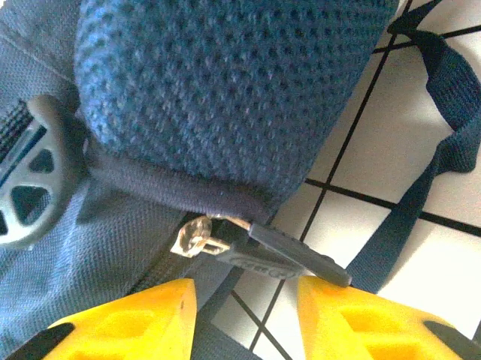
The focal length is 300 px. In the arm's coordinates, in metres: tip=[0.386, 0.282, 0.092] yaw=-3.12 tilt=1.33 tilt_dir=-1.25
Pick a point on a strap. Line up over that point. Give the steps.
Strap: pixel (453, 86)
Spot straight below the gripper: (384, 334)
Gap right in the image ≈ 0.077 m
Gap up in the image ≈ 0.094 m
Image right, in the arm's axes = (cos(yaw), sin(yaw)) = (cos(-3.12), sin(-3.12)) = (-1.000, -0.022)
Image up, in the arm's axes = (-sin(yaw), cos(yaw)) = (0.022, -1.000)
Move = gap right · image right + gap up · image up = 0.077 · (-1.000, -0.022) + 0.094 · (0.022, -1.000) = (-0.075, -0.096) m
New position = tip + move = (0.386, 0.282) + (-0.075, -0.096) = (0.311, 0.186) m
Distance to move = √((-0.075)² + (-0.096)²) = 0.122 m
Already lined up (within 0.02 m)? 0.122 ≥ 0.02, so no
